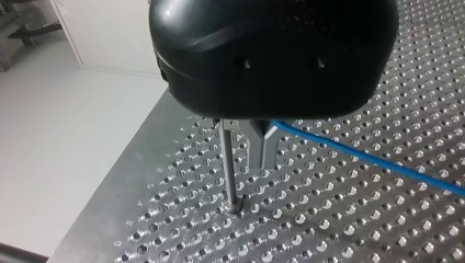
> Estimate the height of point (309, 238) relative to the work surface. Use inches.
Approximately 0.0 inches.
